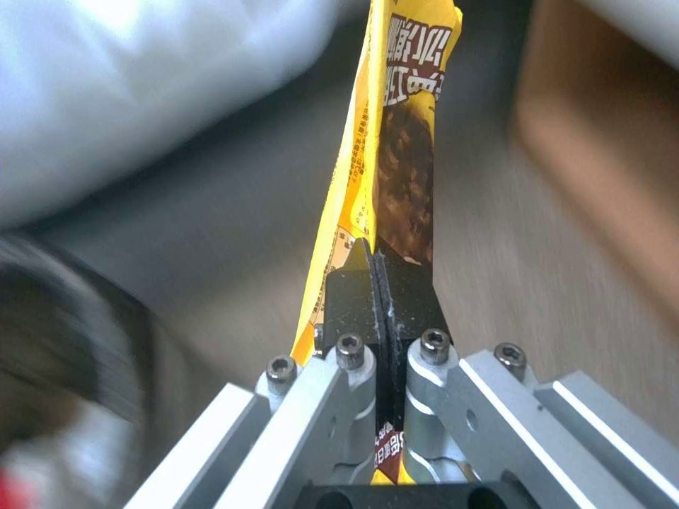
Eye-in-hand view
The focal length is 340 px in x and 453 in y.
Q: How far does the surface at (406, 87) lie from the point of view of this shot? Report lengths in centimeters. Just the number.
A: 14.7
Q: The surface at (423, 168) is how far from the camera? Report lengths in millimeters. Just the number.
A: 152
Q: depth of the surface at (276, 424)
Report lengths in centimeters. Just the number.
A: 7.1
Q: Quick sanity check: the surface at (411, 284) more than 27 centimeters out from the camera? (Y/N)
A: N
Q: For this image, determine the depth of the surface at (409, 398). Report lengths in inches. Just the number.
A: 3.8
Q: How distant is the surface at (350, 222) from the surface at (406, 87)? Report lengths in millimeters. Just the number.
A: 50
